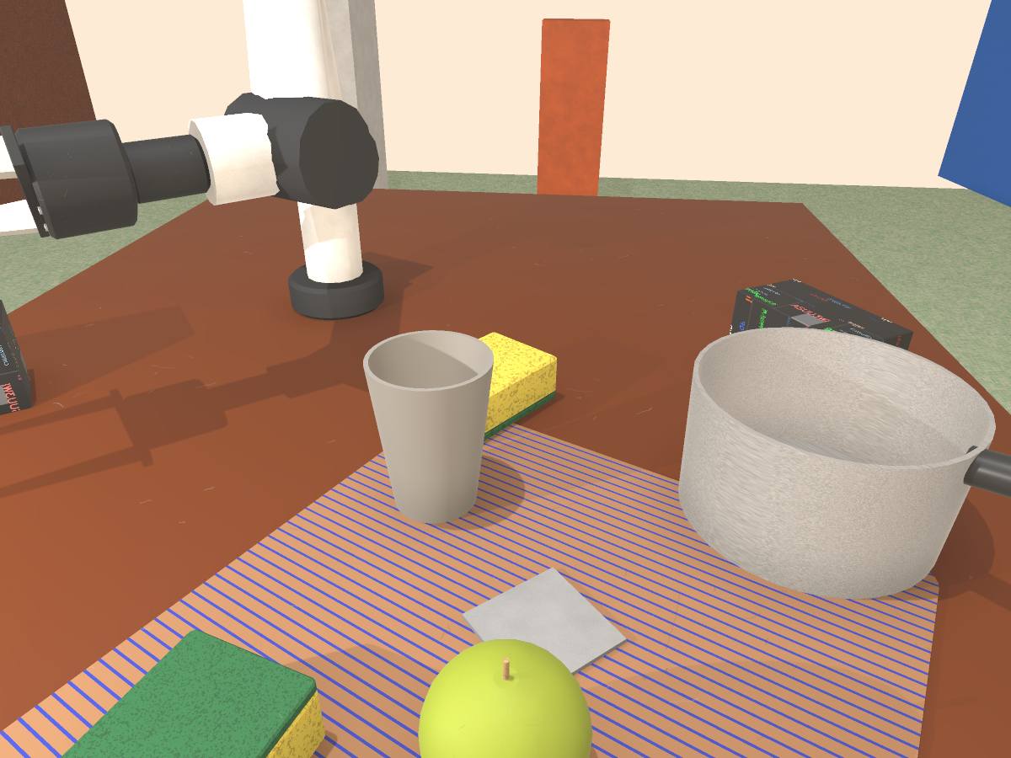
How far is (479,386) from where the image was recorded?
41.7 cm

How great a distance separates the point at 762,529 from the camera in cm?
40.6

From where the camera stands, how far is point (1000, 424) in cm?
57.7

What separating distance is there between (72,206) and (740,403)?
47.1cm

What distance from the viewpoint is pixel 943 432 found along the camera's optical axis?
45.5cm

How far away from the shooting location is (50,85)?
3951 millimetres

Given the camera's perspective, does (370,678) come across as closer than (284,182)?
Yes

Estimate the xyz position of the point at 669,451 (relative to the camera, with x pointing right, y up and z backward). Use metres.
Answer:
(0.126, -0.056, -0.539)

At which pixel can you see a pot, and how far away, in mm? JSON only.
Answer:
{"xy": [822, 499], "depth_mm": 378}

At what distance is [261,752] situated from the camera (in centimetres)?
28.3

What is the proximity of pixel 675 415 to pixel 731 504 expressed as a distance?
173 mm

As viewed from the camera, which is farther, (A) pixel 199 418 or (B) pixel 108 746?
(A) pixel 199 418

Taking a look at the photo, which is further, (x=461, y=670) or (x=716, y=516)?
(x=716, y=516)

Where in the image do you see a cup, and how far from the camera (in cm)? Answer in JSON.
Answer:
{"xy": [431, 419], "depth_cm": 41.1}

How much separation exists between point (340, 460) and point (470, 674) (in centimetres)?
27.1

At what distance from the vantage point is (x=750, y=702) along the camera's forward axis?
34.9cm

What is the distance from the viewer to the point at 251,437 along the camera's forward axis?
21.71 inches

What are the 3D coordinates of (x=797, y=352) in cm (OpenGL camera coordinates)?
(21.3, 1.9, -51.2)

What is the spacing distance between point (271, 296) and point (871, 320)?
0.61 m
